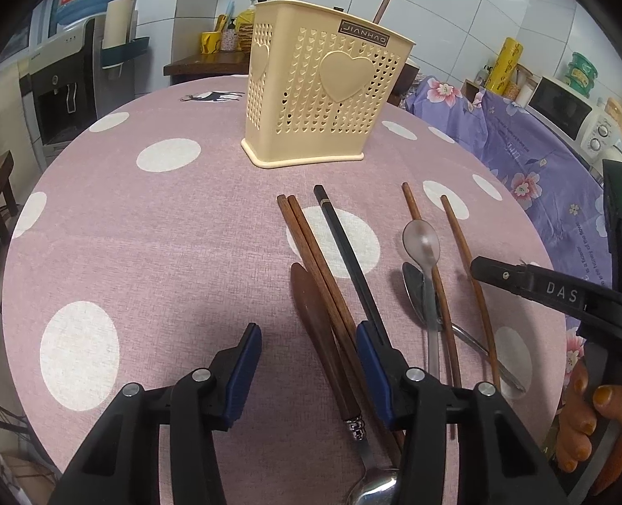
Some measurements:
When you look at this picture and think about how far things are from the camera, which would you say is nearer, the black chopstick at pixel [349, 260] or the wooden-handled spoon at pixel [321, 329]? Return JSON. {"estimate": "wooden-handled spoon"}
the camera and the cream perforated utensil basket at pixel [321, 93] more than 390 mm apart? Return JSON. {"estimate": false}
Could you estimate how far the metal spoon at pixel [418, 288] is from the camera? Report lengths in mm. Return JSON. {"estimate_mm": 152}
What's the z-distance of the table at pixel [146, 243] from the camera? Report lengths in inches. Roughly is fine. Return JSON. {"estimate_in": 6}
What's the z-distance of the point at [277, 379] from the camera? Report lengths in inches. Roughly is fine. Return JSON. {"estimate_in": 4}
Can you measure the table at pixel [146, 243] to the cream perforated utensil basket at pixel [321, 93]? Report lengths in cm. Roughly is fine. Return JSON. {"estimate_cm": 18}
